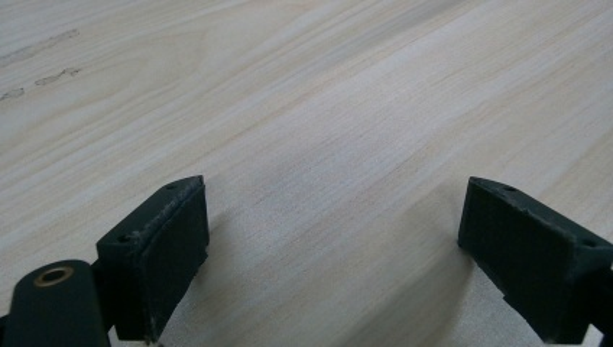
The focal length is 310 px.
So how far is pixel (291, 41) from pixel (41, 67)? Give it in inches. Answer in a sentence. The actual distance between pixel (291, 41) and pixel (41, 67) is close to 5.8 in.
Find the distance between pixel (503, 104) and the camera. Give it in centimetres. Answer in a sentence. From where the picture was taken, pixel (503, 104) is about 16.6 cm away.
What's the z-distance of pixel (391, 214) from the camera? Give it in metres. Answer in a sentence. Pixel (391, 214) sits 0.138 m from the camera.
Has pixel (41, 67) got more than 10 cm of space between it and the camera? yes
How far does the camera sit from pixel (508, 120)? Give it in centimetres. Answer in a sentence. Pixel (508, 120) has a depth from the camera of 16.1 cm.
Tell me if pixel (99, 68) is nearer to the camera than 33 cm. yes
